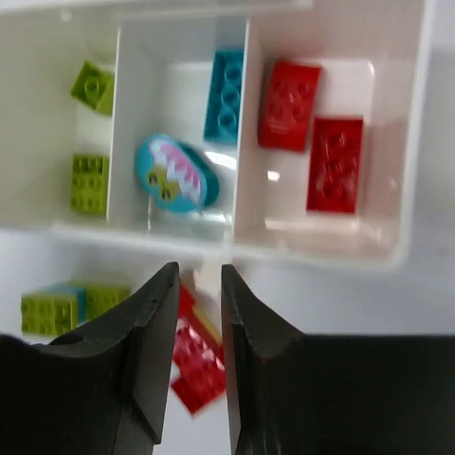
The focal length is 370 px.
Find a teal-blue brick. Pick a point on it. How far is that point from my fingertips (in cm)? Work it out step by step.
Where the fingertips would meet: at (198, 272), depth ≈ 14.9 cm
Teal-blue brick: at (227, 93), depth ≈ 25.8 cm
Ahead = object depth - fingertip depth = 25.8 - 14.9 = 10.9 cm
Right of the fingertips ≈ 1.5 cm
Down from the fingertips ≈ -11.1 cm
Straight-line distance = sqrt(ahead^2 + right^2 + down^2) = sqrt(10.9^2 + 1.5^2 + (-11.1)^2) = 15.6 cm
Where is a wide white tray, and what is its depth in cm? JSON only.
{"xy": [15, 213], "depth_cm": 26.9}
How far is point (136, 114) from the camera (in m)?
0.27
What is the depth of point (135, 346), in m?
0.08
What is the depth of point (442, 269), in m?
0.25
